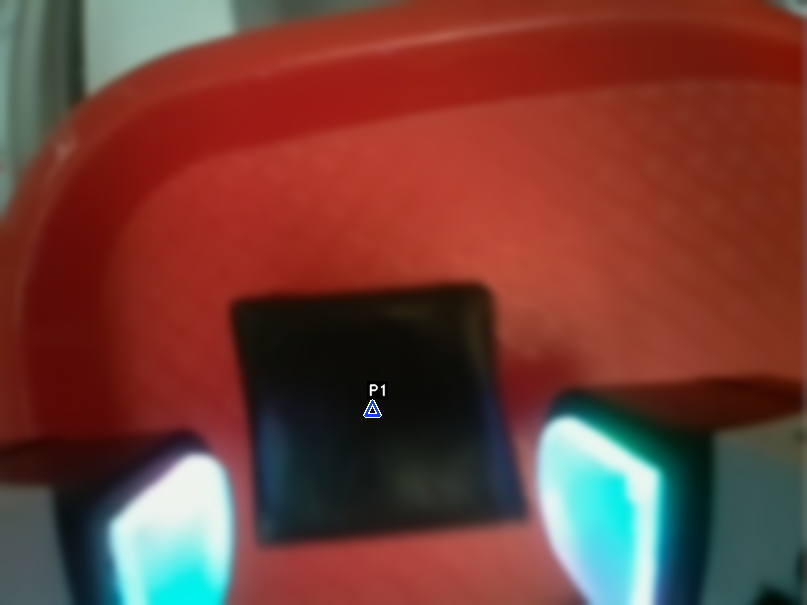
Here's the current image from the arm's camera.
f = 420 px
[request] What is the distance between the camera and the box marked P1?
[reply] Close to 0.066 m.
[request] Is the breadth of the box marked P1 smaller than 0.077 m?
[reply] yep
